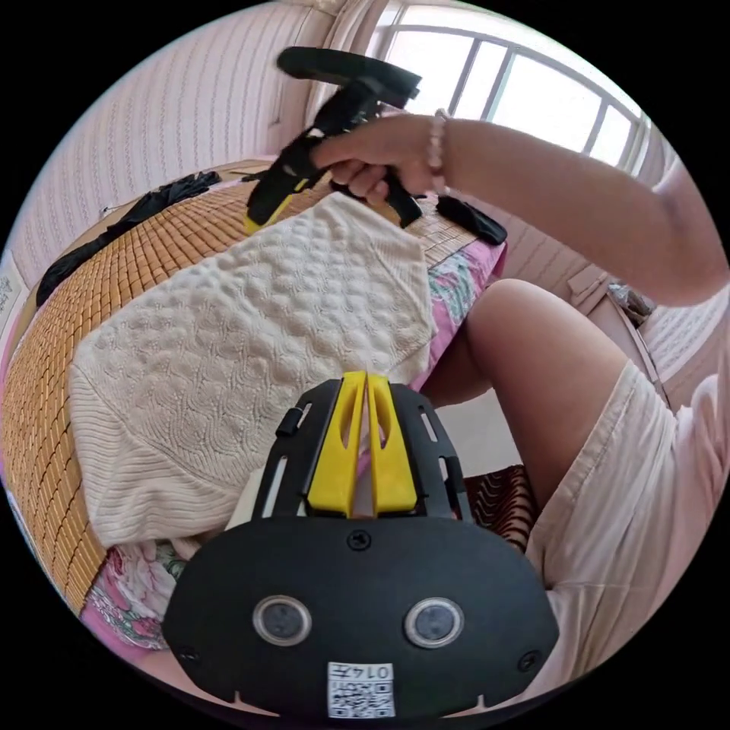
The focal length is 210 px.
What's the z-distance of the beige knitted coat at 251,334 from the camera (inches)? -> That's 9.2 in.
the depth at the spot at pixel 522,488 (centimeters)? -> Roughly 25.6 cm from the viewpoint.
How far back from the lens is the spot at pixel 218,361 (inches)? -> About 8.1 in from the camera.
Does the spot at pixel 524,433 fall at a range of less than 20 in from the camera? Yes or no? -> yes
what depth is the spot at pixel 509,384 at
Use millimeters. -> The spot at pixel 509,384 sits about 331 mm away.
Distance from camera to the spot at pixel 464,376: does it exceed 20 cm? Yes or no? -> yes
